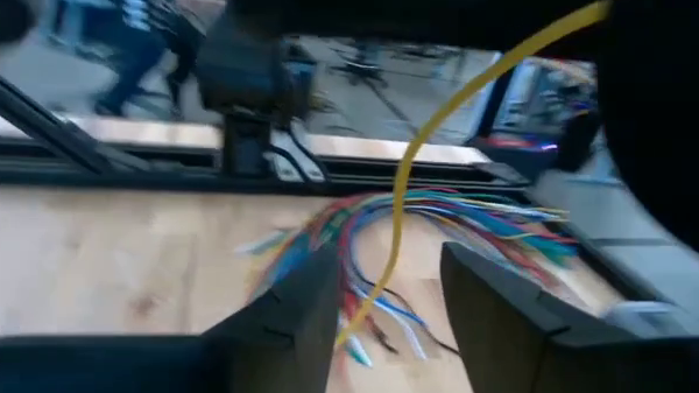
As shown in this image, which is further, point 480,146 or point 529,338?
point 480,146

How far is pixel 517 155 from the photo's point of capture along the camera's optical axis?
2.017 meters

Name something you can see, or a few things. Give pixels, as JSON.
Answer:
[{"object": "yellow cord", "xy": [397, 211]}]

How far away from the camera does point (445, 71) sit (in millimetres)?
4807

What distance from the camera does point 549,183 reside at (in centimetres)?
269.9

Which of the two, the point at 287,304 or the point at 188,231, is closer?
the point at 287,304

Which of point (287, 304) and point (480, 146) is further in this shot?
point (480, 146)

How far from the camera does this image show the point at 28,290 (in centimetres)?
26.2

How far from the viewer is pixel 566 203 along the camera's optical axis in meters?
2.481

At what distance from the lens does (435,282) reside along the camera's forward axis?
34.4 cm

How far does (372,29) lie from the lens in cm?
7.3

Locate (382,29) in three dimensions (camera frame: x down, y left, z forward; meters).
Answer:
(-0.032, -0.006, 0.073)

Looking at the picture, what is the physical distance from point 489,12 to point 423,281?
29.9 cm

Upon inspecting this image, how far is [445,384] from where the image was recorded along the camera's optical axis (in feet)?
0.834

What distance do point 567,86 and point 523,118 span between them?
0.460 metres

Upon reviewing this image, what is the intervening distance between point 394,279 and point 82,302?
238 mm

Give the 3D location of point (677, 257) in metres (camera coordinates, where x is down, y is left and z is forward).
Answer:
(0.345, -1.867, 2.098)

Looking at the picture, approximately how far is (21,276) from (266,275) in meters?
0.171
